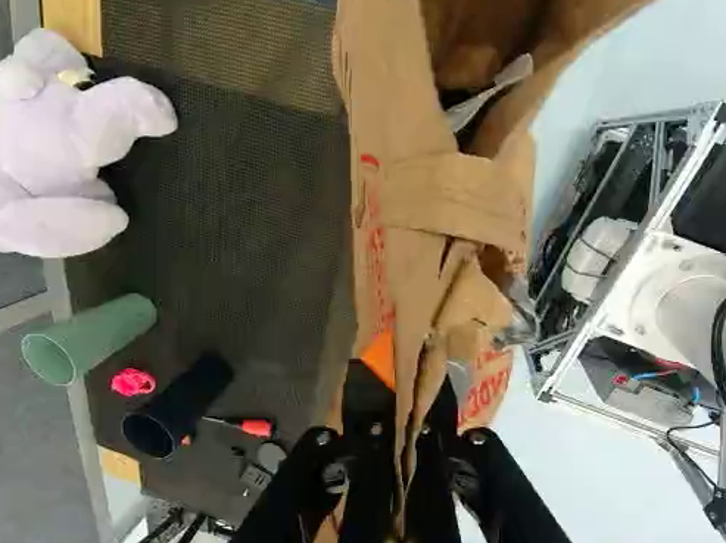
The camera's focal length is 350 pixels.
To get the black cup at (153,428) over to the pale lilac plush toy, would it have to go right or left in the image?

left

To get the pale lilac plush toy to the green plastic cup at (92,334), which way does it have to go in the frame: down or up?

down

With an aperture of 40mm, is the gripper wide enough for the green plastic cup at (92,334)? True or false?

false

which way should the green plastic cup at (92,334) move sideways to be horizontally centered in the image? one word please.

right

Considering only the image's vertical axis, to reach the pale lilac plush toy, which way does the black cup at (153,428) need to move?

up

